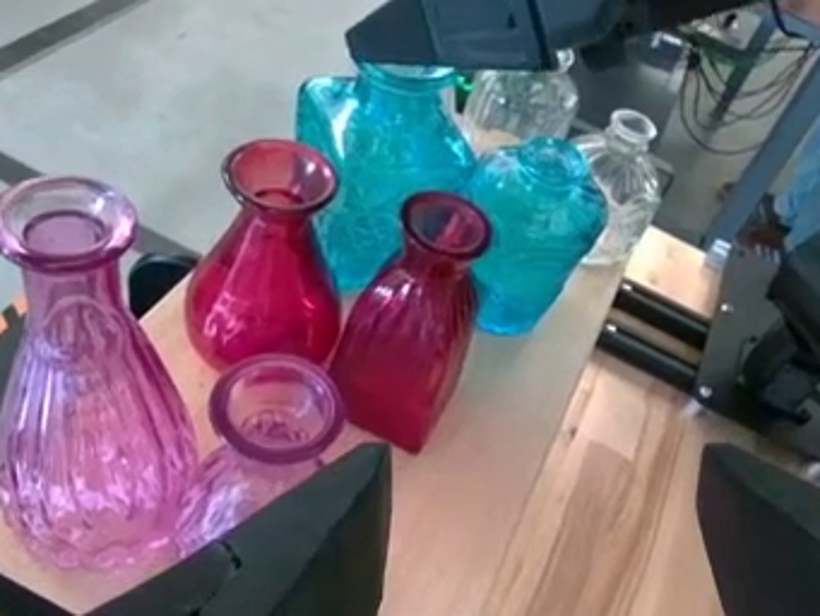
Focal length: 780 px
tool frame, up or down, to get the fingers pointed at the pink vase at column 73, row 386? Down.
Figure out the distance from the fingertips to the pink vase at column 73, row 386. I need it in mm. 181 mm.
